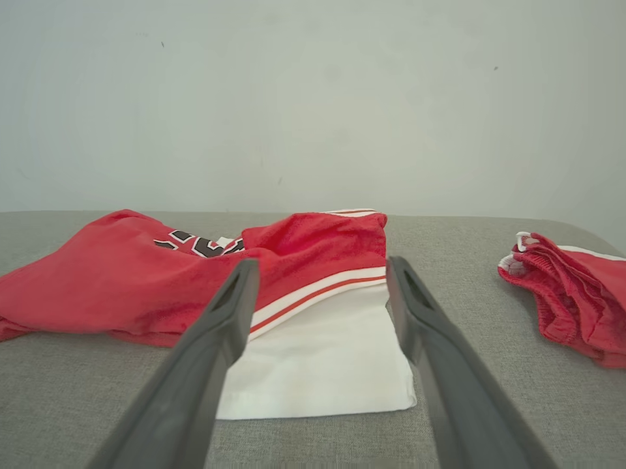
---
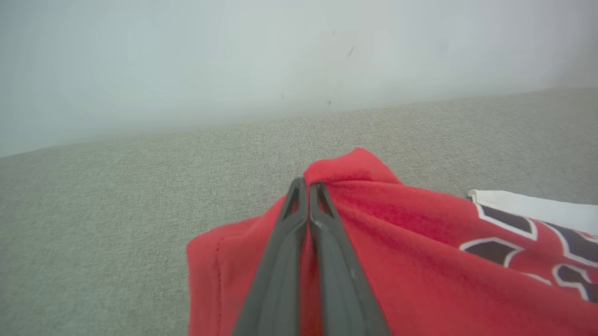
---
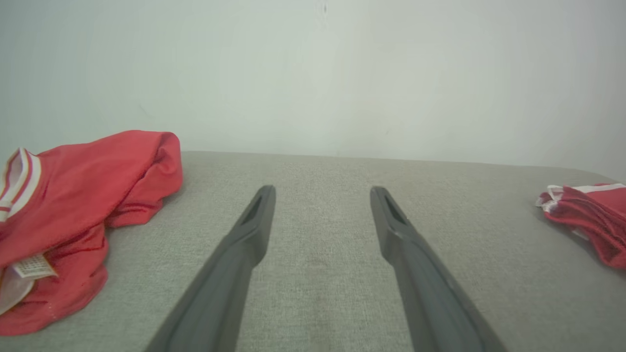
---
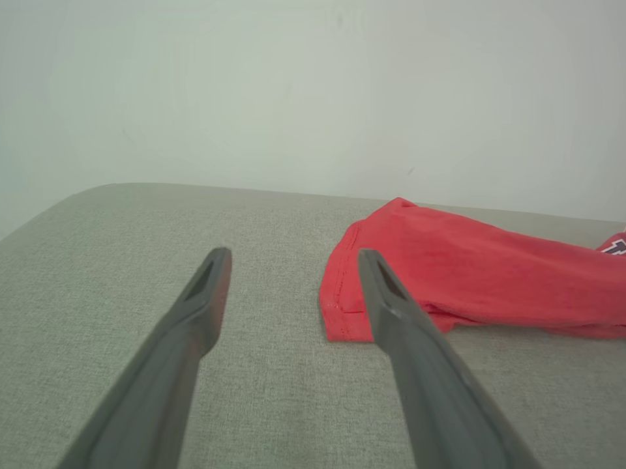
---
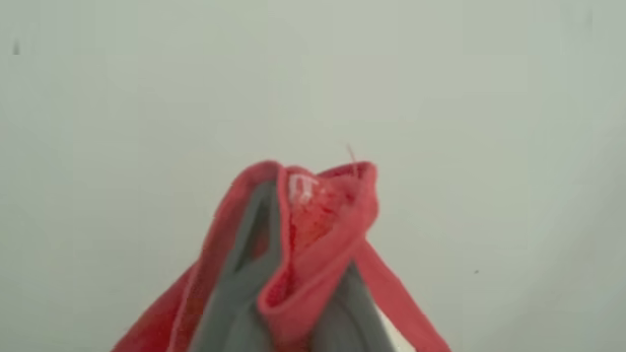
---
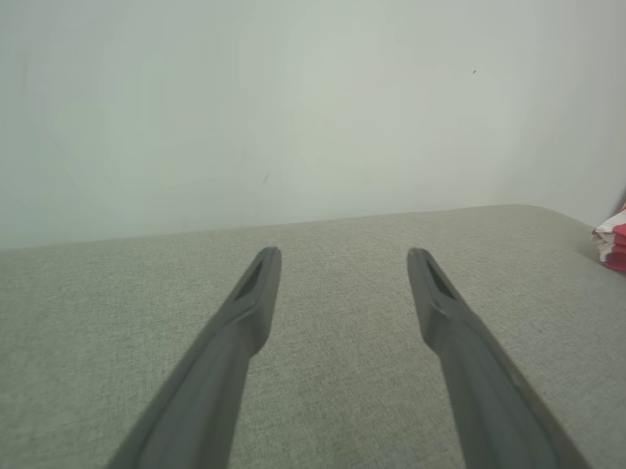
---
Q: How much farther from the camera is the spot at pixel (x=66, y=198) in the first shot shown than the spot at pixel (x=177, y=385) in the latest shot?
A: 65.8 cm.
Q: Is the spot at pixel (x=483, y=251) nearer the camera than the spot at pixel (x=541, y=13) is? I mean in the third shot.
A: Yep.
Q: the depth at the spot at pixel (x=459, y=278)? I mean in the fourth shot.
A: 27.2 cm.
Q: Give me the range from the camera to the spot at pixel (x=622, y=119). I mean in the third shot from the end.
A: 64.4 cm.
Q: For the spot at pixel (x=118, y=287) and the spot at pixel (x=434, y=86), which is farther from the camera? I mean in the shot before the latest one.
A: The spot at pixel (x=434, y=86).
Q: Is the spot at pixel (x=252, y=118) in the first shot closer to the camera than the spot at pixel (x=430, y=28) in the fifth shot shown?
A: Nope.
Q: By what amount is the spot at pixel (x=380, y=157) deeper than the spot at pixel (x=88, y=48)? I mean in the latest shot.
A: 21.2 cm.
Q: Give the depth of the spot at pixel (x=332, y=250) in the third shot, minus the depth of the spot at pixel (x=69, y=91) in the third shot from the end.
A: -32.5 cm.
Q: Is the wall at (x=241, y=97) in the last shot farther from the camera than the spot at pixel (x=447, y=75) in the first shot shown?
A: Nope.
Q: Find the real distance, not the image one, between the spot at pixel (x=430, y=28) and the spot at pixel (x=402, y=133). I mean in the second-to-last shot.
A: 10.1 cm.
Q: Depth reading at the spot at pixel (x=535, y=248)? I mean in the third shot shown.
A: 24.8 cm.
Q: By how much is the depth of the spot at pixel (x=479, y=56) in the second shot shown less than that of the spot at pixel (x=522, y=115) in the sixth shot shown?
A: 25.3 cm.
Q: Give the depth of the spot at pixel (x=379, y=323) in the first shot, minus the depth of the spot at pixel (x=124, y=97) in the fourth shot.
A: -32.1 cm.
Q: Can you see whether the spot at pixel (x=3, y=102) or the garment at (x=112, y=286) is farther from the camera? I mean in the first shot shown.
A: The spot at pixel (x=3, y=102).
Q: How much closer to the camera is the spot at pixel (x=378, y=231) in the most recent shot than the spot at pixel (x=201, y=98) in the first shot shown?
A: 25.0 cm.
